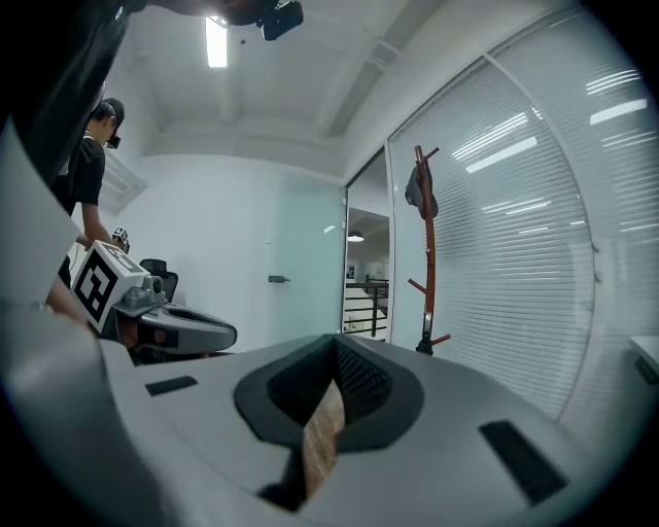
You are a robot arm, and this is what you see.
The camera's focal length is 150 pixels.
From the viewpoint of this photo, the surface at [367, 148] is 1.47 m away.
Of the surface at [352, 256] and the surface at [297, 322], the one in front from the camera's view is the surface at [297, 322].
Measured from the camera, the surface at [432, 175] is 0.77 m away.
As the crow flies, the surface at [432, 175] to the surface at [241, 326] is 2.09 m.
Straight-line distance, the surface at [434, 209] to the surface at [297, 322]: 1.60 m.
The image puts the surface at [434, 209] at a depth of 0.55 m.
